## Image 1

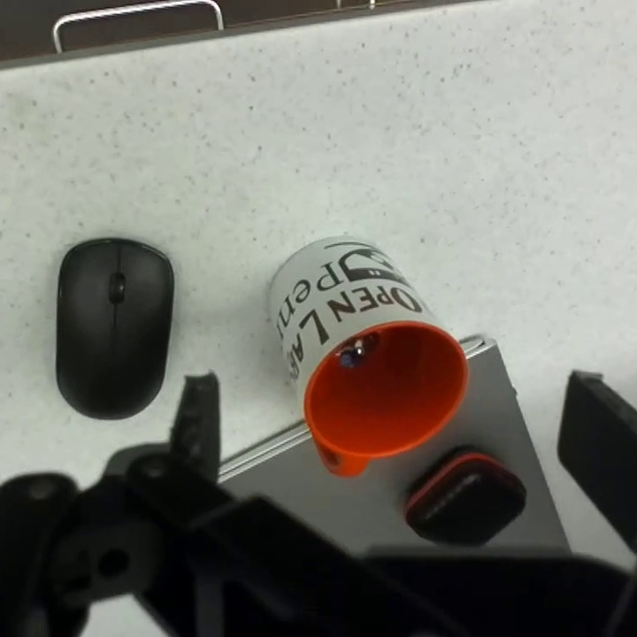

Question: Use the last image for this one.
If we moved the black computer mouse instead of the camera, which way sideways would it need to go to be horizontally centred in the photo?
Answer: right

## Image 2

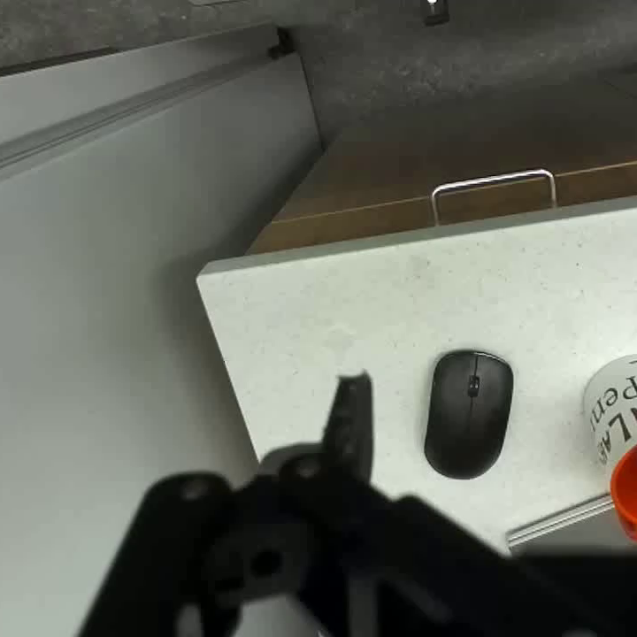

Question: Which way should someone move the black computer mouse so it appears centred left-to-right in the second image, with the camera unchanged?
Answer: left

